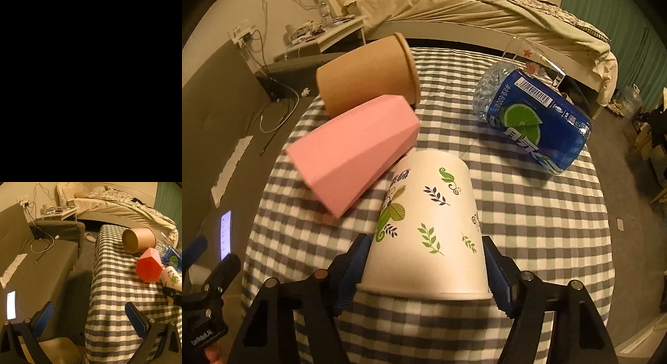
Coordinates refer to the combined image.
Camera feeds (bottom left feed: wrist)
Prompt: What's the distance to the spot at pixel x=107, y=335 from the camera position?
[1] 6.6 centimeters [2] 11.0 centimeters
Response: [2]

Prompt: I need to know which is nearer the camera, the spot at pixel x=75, y=287 or the grey sofa at x=29, y=266.
[1] the grey sofa at x=29, y=266 [2] the spot at pixel x=75, y=287
Response: [1]

Prompt: How far back is the spot at pixel x=130, y=220 relative to the spot at pixel x=126, y=342, as seen by the camera?
[1] 511.2 centimeters [2] 89.2 centimeters [3] 159.7 centimeters [4] 285.7 centimeters
Response: [2]

